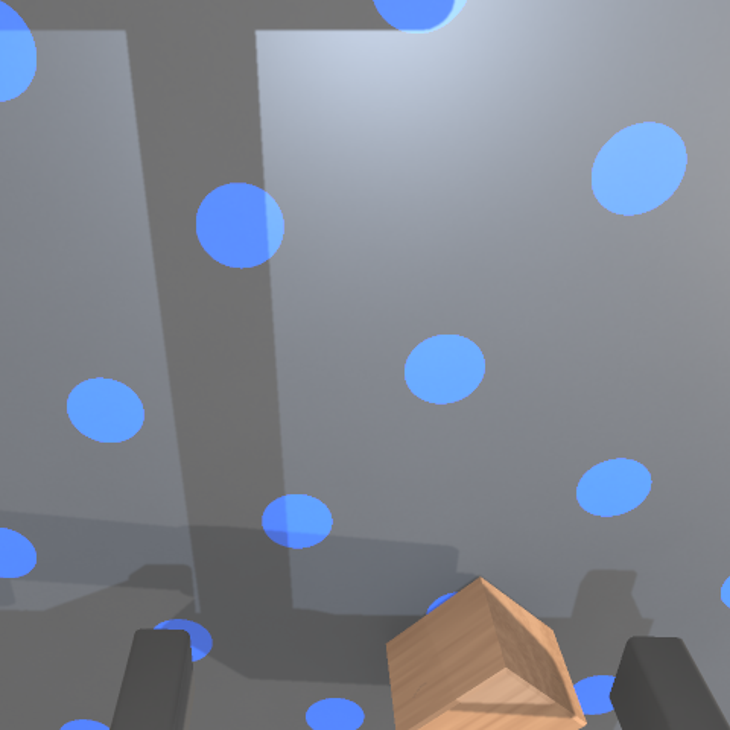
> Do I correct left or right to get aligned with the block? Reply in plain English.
It's right for the block.
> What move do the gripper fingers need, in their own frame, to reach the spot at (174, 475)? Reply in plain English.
Travel 4.1 centimetres left, 2.8 centimetres up and 1.7 centimetres forward.
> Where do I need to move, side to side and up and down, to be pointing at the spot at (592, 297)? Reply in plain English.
Move 2.6 centimetres right and 6.3 centimetres up to align with the spot at (592, 297).
